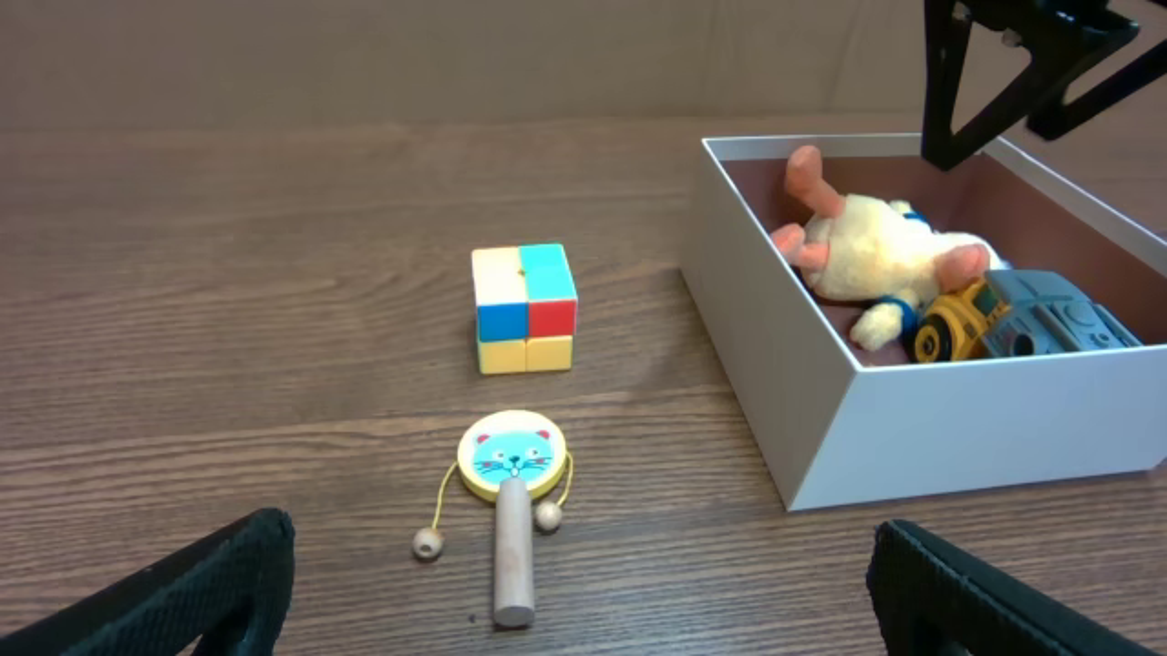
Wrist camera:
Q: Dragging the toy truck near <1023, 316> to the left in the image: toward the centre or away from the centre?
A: Toward the centre
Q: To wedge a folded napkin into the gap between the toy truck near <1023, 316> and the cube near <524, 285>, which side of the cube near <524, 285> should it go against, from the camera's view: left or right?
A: Right
